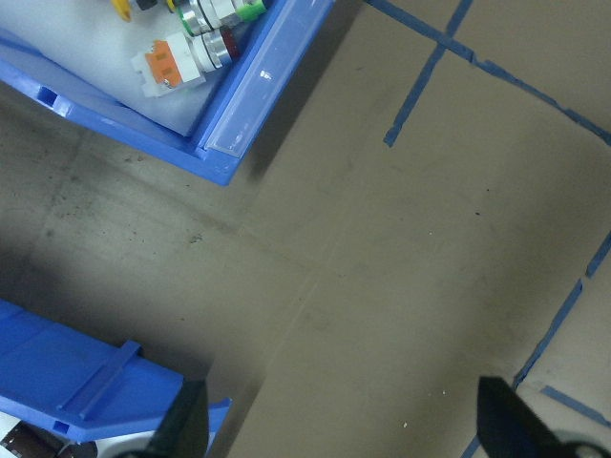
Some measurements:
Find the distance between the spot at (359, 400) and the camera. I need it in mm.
~451 mm.
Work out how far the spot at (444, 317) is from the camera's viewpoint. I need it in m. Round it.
~0.44 m.
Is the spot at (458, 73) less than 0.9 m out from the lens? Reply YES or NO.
YES.
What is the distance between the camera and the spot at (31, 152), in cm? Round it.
~41 cm.
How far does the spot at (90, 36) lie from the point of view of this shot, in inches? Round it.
~14 in.
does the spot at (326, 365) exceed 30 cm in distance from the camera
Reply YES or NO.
YES.
